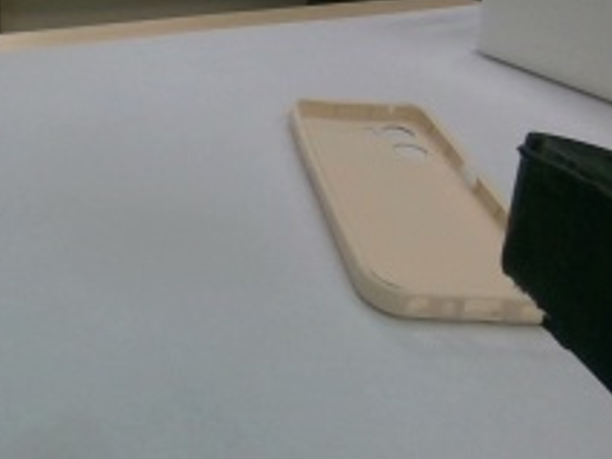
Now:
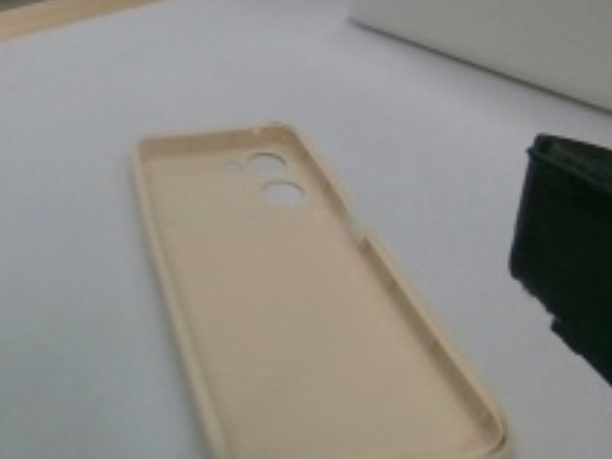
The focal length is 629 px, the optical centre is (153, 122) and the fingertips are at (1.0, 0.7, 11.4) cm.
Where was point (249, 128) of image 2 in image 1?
[386, 105]
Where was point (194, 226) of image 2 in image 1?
[340, 160]
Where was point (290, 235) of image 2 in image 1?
[415, 175]
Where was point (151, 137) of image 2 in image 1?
[307, 100]
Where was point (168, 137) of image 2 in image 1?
[321, 102]
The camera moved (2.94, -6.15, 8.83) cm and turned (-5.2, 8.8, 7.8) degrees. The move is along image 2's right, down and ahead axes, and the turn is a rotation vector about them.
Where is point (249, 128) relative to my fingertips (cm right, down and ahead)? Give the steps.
Same point in image 1: (386, 105)
Lens distortion: small
With the camera's turn undone = (386, 105) rotated by (5.2, -8.8, -7.8) degrees = (275, 26)
Shift in y = 26 - 128 = -102 px
Pixels from centre = 26 - 122 = -96 px
Depth = (focal length * move down - pixels from centre * move ahead) / shift = (629 * (-6.15) - (-96) * 8.83) / (-102) = (-3868.35 - (-847.68)) / (-102) = -3020.67 / (-102) = 29.6 cm
Right of the camera = (x - centre x) * depth / focal length = (249 - 153) * 29.6 / 629 = 4.5 cm
Down from the camera = (y - centre y) * depth / focal length = (128 - 122) * 29.6 / 629 = 0.3 cm
From the fingertips = (right, down, depth) - fingertips = (4.5, 0.3, 29.6) - (1.0, 0.7, 11.4) = (3.5, -0.4, 18.2) cm
Between the fingers? no
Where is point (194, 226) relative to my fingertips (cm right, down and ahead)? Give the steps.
Same point in image 1: (340, 160)
Lens distortion: small
With the camera's turn undone = (340, 160) rotated by (5.2, -8.8, -7.8) degrees = (238, 84)
Shift in y = 84 - 226 = -142 px
Pixels from centre = 84 - 122 = -38 px
Depth = (focal length * move down - pixels from centre * move ahead) / shift = (629 * (-6.15) - (-38) * 8.83) / (-142) = (-3868.35 - (-335.54)) / (-142) = -3532.81 / (-142) = 24.9 cm
Right of the camera = (x - centre x) * depth / focal length = (194 - 153) * 24.9 / 629 = 1.6 cm
Down from the camera = (y - centre y) * depth / focal length = (226 - 122) * 24.9 / 629 = 4.1 cm
From the fingertips = (right, down, depth) - fingertips = (1.6, 4.1, 24.9) - (1.0, 0.7, 11.4) = (0.6, 3.4, 13.5) cm
Between the fingers? no
